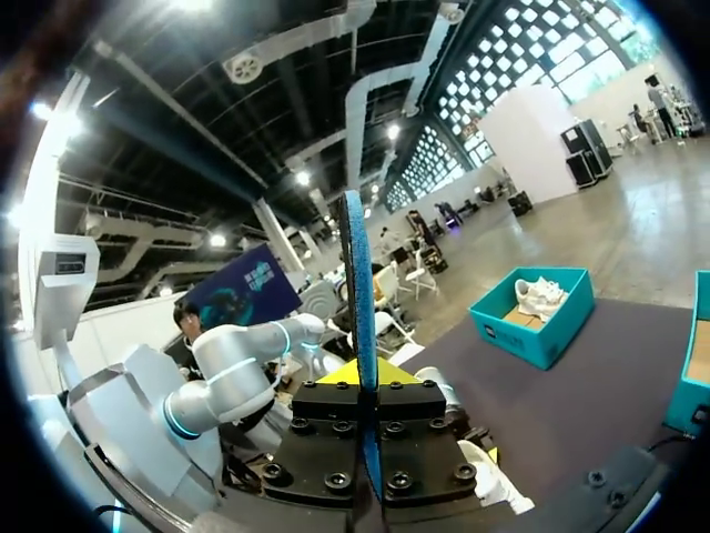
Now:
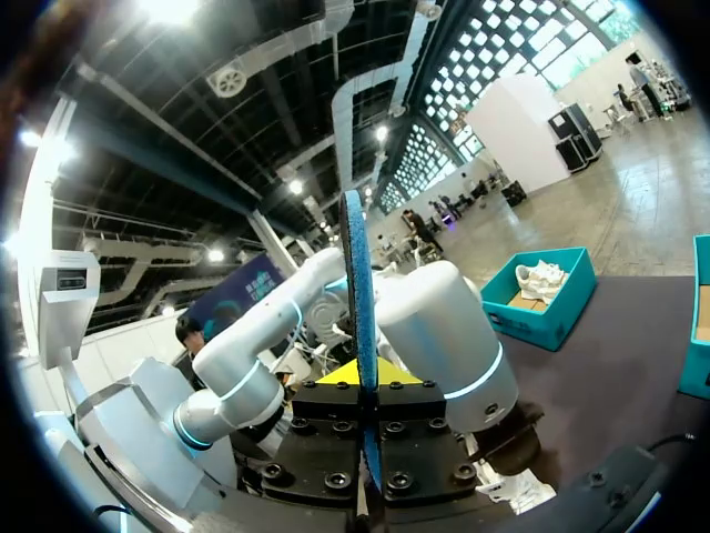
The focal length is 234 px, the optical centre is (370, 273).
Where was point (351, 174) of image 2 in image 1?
[359, 170]
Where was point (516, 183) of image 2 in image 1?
[523, 193]
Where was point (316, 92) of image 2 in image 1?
[331, 86]
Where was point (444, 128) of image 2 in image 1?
[456, 132]
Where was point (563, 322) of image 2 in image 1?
[557, 342]
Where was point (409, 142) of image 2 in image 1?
[420, 143]
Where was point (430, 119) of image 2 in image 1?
[443, 122]
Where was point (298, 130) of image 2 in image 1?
[310, 122]
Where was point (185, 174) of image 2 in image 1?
[193, 158]
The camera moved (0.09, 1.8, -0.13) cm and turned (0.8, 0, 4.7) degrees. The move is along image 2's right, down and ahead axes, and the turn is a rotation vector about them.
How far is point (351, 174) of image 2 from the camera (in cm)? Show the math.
In image 1: (359, 170)
Lens distortion: small
Without the rotation = (359, 170) rotated by (-0.8, 0, -4.7) degrees = (351, 175)
Parallax in y = 175 − 174 = 1 px, too small to triangulate
Depth ≈ 720.1 cm
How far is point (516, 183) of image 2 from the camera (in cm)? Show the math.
In image 1: (523, 193)
Lens distortion: too large to triangulate
Depth ≈ 456.9 cm
